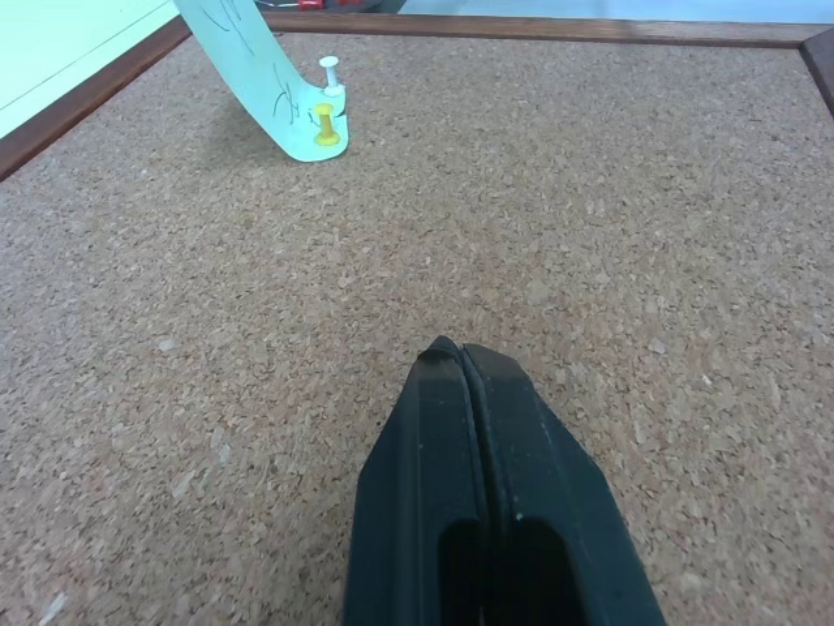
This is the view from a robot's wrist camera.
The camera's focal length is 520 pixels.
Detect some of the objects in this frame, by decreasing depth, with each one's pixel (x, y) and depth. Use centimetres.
- white push pin: [334, 89]; 18.5 cm
- yellow push pin: [327, 136]; 17.0 cm
- light green paper strip: [233, 34]; 15.2 cm
- cork board: [207, 334]; 12.0 cm

